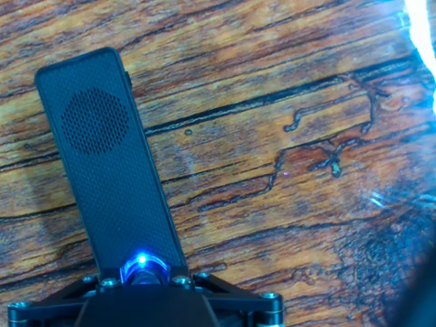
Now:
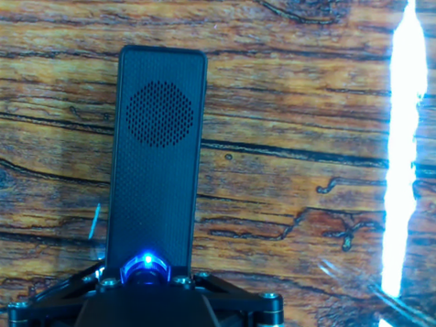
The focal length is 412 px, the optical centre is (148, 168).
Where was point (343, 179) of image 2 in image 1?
[306, 108]
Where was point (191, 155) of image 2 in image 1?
[140, 147]
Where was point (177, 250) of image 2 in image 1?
[163, 241]
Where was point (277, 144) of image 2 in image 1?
[229, 101]
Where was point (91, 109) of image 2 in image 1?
[44, 139]
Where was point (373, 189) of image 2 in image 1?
[340, 106]
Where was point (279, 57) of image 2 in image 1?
[196, 19]
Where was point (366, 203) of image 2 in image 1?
[339, 123]
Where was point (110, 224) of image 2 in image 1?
[91, 240]
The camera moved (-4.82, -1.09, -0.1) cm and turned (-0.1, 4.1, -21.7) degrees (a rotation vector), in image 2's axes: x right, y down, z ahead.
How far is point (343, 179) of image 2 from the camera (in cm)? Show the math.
Same point in image 1: (306, 108)
Lens distortion: small
With the camera's turn undone = (306, 108) rotated by (0.1, -4.1, 21.7) degrees = (284, 164)
Shift in x = 284 - 343 = -59 px
Pixels from centre = 284 - 148 = 136 px
Depth = (focal length * move right - pixels from centre * move ahead) / shift = (412 * (-4.82) - 136 * (-0.1)) / (-59) = (-1985.84 - (-13.6)) / (-59) = -1972.24 / (-59) = 33.4 cm
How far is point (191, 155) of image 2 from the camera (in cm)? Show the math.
Same point in image 1: (140, 147)
Lens distortion: small
With the camera's turn undone = (140, 147) rotated by (0.1, -4.1, 21.7) degrees = (120, 139)
Shift in x = 120 - 191 = -71 px
Pixels from centre = 120 - 148 = -28 px
Depth = (focal length * move right - pixels from centre * move ahead) / shift = (412 * (-4.82) - (-28) * (-0.1)) / (-71) = (-1985.84 - 2.8) / (-71) = -1988.64 / (-71) = 28.0 cm
